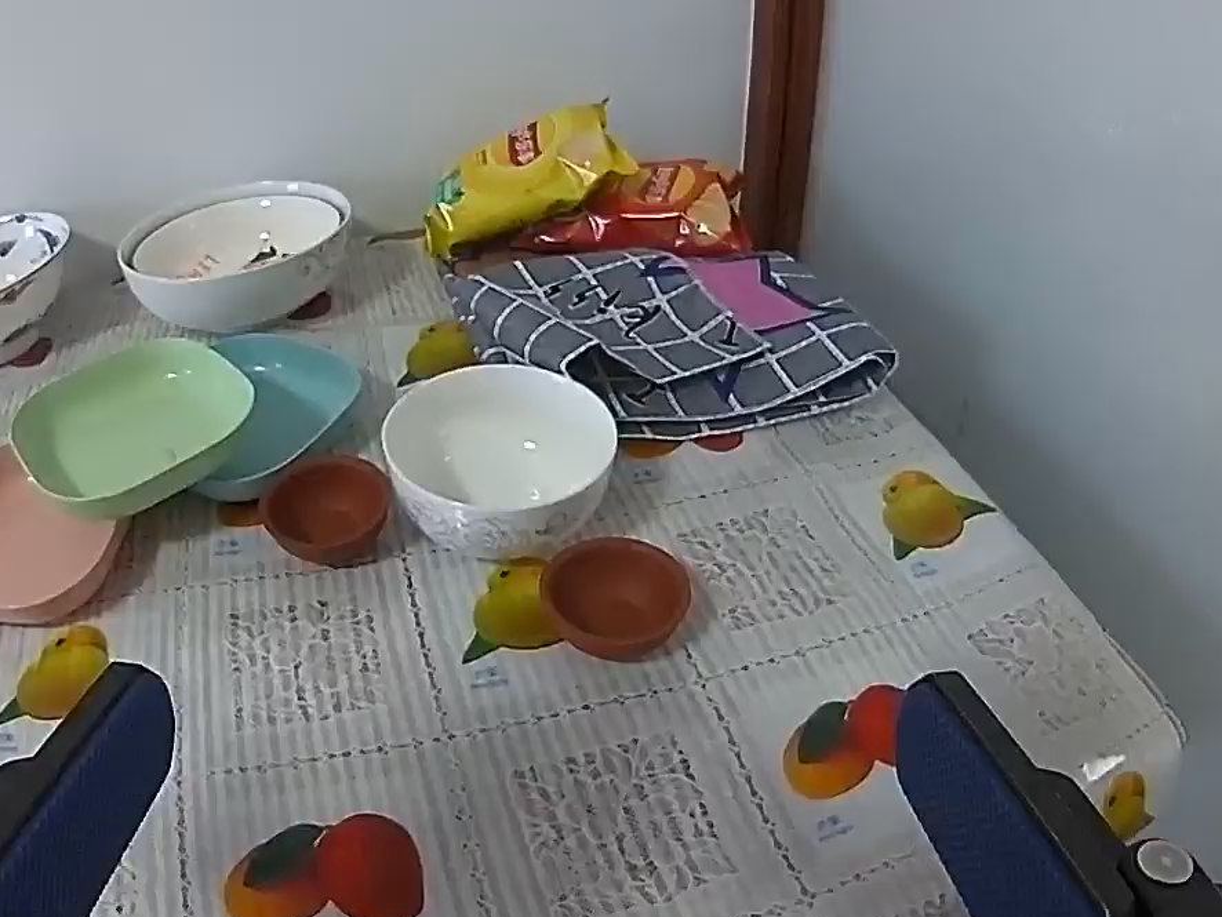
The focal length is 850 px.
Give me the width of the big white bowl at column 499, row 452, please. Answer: 11.8 centimeters
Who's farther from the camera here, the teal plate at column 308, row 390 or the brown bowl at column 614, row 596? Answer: the teal plate
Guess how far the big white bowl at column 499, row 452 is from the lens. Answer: 48.4 centimeters
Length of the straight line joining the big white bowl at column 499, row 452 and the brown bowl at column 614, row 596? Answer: 11.8 centimeters
